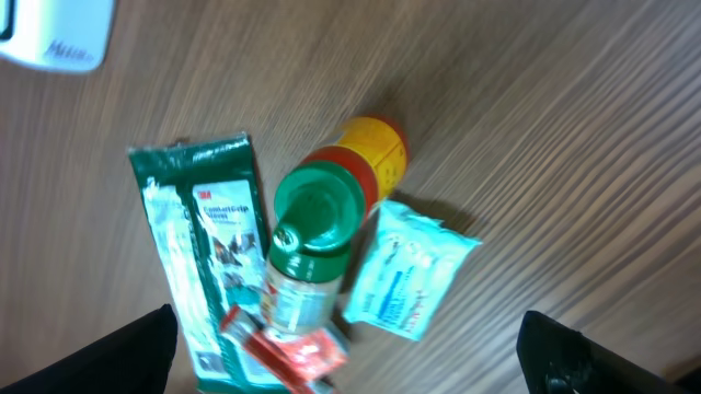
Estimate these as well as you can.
To be in line with the green packet at pixel 195,178, the fingertips should slide 148 mm left.
To be in line with the green lid at pixel 320,200, the fingertips should slide 14 mm left.
Looking down the gripper's axis, the fingertips are behind the green packet at pixel 195,178 by 245 mm.
In the gripper's forward direction, the gap from the tips to the green lid at pixel 320,200 measures 88 mm.
